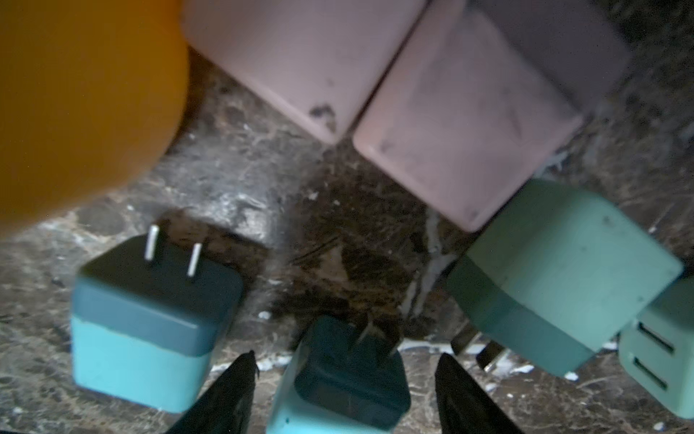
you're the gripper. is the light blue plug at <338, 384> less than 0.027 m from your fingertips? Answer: yes
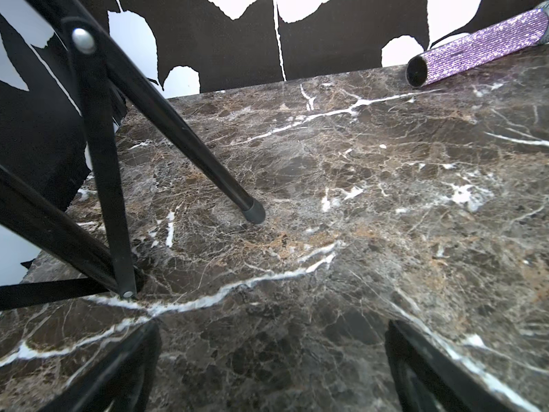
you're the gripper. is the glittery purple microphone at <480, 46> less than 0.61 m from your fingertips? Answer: yes
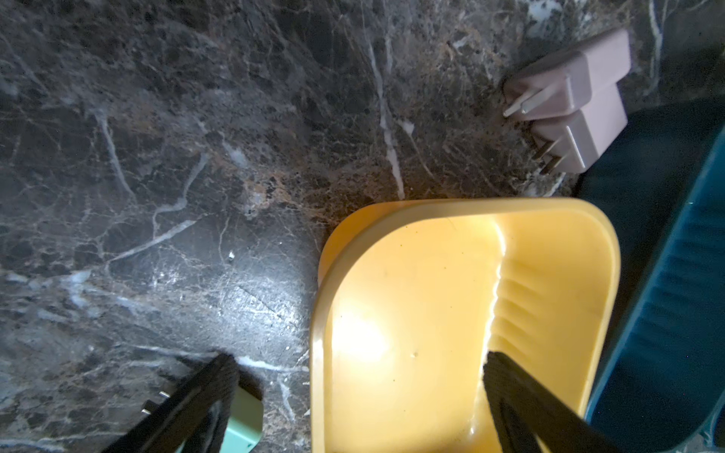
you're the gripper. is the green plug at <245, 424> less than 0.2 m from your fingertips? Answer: yes
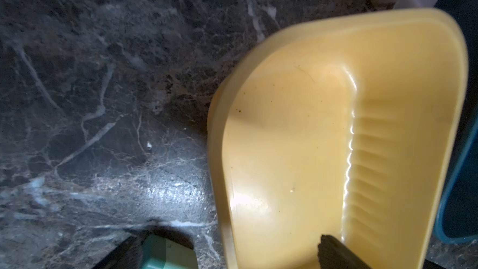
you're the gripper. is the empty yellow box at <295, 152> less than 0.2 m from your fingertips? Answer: yes
